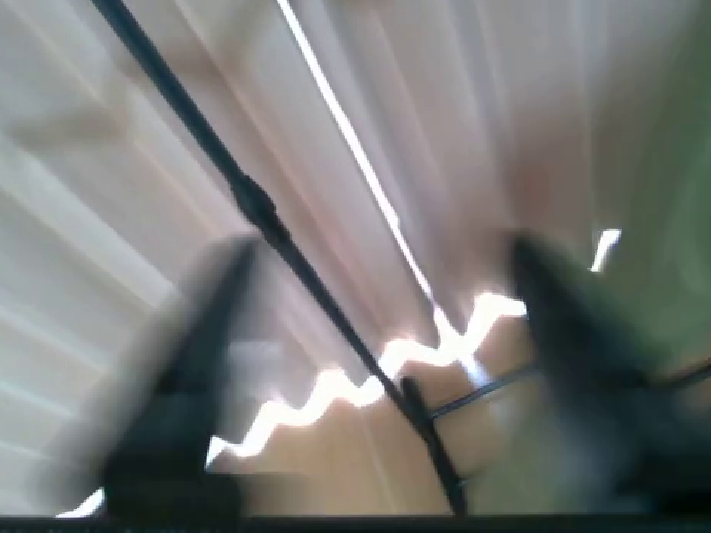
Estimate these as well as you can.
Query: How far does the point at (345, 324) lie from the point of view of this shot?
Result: ~69.9 cm
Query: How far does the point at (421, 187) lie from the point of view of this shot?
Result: ~87.4 cm
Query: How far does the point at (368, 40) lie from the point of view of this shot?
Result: ~68.8 cm
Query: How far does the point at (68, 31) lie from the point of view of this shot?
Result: ~55.3 cm
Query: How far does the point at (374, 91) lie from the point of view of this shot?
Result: ~71.3 cm
